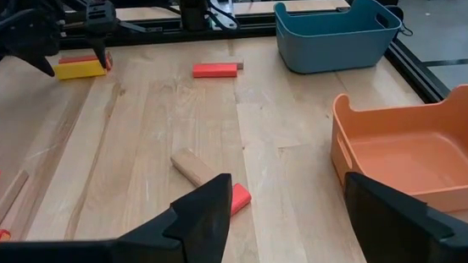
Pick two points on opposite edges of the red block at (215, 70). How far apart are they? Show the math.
Real size ≈ 7.4 cm
Opposite edges: (192, 70), (236, 70)
Apparent size = 236 − 192 = 44 px
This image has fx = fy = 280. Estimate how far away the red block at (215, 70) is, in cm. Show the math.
Depth = focal length × real size / apparent size = 280 × 7.4 / 44 = 47.1 cm
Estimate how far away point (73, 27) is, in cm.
39.2
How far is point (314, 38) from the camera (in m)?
0.42
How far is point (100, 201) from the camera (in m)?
0.31
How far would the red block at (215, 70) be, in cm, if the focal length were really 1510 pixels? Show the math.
Depth = focal length × real size / apparent size = 1510 × 7.4 / 44 = 254.0 cm
